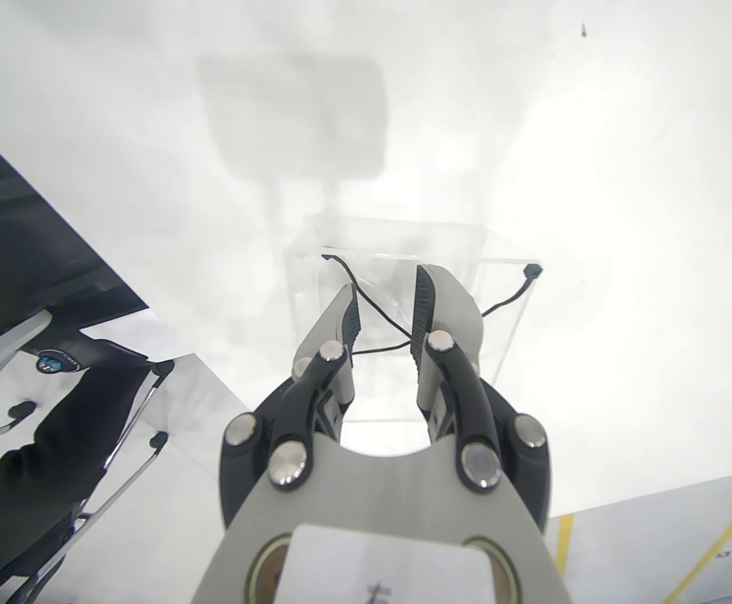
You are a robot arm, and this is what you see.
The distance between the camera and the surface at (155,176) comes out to 12 cm.
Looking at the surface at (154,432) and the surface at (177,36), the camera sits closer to the surface at (177,36).
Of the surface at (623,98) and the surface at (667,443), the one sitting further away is the surface at (667,443).
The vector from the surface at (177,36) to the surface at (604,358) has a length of 29 cm.
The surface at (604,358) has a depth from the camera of 19 cm.
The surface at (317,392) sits 7 cm from the camera.
